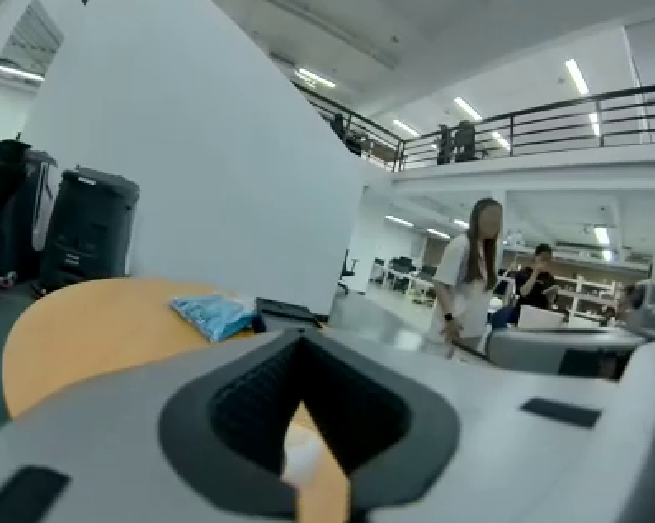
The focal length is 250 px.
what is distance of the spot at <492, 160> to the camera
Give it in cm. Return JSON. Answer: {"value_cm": 294.4}
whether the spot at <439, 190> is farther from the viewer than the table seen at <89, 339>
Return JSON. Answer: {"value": true}
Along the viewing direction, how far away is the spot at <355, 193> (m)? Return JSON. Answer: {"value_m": 2.969}
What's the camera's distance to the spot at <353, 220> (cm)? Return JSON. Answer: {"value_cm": 304.2}
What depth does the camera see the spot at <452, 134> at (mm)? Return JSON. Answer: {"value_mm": 3700}
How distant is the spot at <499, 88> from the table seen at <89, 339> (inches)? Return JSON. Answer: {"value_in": 238.4}
